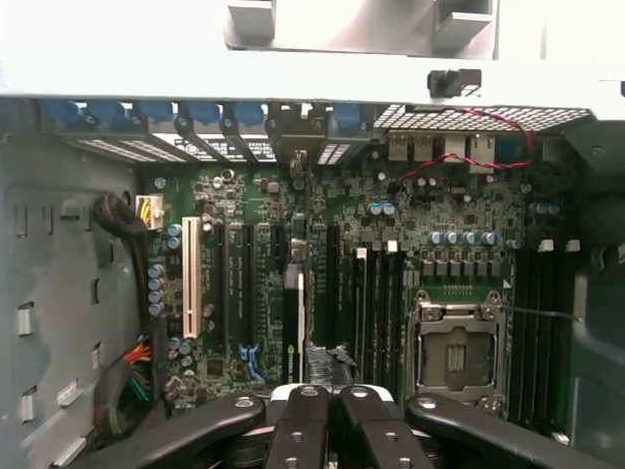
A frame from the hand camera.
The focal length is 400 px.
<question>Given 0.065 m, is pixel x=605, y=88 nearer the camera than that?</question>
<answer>no</answer>
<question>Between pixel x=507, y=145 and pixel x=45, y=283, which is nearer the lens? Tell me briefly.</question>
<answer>Pixel x=45, y=283, I think.</answer>
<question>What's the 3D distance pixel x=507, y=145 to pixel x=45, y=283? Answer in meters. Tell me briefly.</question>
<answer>It's about 0.298 m.</answer>
